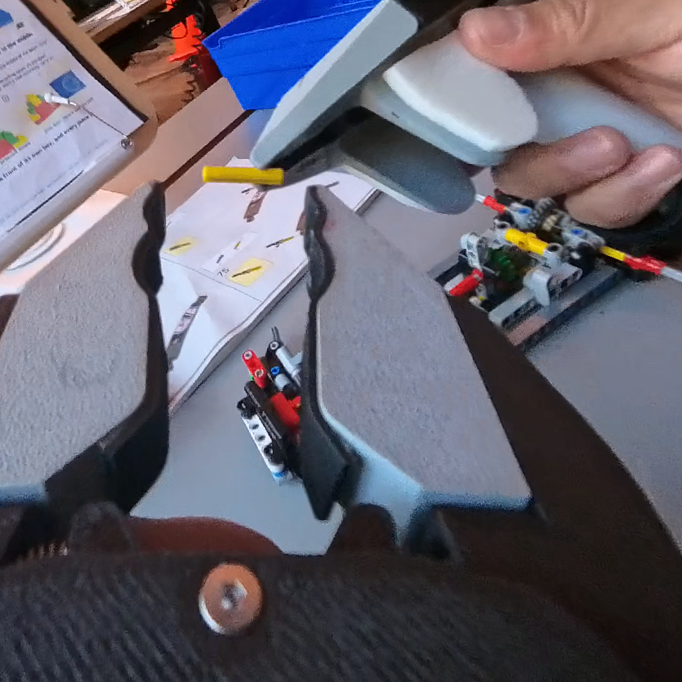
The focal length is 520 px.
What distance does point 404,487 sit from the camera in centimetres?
7.1

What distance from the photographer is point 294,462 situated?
0.26 m

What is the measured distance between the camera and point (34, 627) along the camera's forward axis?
0.162 ft

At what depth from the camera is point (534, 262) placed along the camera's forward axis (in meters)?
0.30

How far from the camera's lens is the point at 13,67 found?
41.8 centimetres

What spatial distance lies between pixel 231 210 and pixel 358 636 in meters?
0.44

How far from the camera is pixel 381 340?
8.8 centimetres

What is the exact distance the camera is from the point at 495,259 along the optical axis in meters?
0.29

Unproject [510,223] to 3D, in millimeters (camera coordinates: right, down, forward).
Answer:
(97, -72, 321)

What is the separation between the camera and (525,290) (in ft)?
0.97

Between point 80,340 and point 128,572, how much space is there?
0.04 metres

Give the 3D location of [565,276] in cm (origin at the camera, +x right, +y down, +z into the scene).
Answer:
(11.0, -3.6, 28.7)

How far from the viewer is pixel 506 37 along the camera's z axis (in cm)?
15.1

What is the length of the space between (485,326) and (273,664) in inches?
2.40

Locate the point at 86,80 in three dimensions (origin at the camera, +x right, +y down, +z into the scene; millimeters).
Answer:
(-264, -271, 465)
